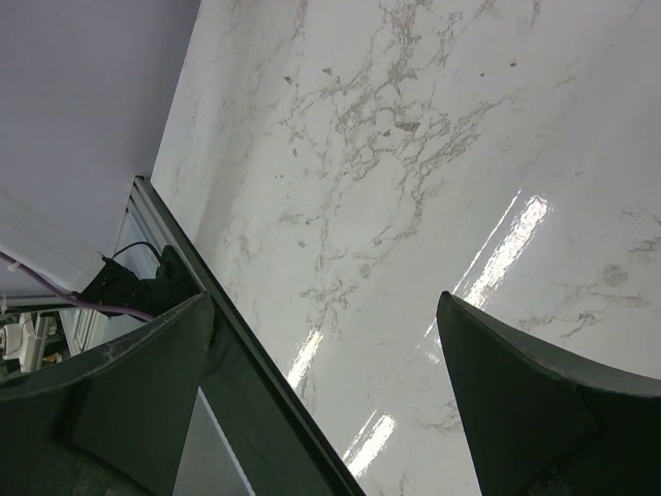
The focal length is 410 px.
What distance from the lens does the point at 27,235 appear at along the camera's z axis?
1.460 feet

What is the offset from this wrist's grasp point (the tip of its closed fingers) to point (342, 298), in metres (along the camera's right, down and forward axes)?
(0.015, 0.027, 0.249)

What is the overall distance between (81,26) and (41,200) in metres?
0.306

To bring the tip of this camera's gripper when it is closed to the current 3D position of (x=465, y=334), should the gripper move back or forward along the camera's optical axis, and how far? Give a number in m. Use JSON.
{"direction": "back", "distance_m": 0.029}

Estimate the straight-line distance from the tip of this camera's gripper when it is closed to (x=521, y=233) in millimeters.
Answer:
192

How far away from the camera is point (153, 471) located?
10.0 cm

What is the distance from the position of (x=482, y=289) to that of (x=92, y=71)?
2.230 feet

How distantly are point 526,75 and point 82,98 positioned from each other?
67.3cm

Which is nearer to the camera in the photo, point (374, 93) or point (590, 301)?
point (590, 301)

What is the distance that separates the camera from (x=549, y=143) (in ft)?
0.882

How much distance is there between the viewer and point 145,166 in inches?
31.11

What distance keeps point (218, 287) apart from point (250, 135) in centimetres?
21.3

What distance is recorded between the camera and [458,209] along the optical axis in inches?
12.37

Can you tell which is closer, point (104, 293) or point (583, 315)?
point (583, 315)

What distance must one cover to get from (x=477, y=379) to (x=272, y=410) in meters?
0.403

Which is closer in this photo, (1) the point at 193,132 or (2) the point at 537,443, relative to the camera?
(2) the point at 537,443

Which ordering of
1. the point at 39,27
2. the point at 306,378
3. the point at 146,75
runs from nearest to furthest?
the point at 306,378 < the point at 39,27 < the point at 146,75

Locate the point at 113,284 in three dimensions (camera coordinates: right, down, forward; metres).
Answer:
(-0.273, 0.045, 0.509)

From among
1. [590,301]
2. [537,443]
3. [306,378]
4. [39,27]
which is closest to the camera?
[537,443]

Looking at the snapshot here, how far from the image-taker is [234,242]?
1.759 feet

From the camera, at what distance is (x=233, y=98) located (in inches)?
21.56

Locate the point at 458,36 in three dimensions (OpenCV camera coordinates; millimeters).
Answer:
(103, -169, 318)

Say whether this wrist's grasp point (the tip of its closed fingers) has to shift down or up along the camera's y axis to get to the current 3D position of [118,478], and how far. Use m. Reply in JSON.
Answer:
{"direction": "down", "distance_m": 0.028}

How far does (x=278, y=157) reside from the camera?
474 mm

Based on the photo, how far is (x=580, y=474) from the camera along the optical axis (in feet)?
0.222

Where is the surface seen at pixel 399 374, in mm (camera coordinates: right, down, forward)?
(61, 108, 348)

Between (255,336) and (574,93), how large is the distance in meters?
0.403
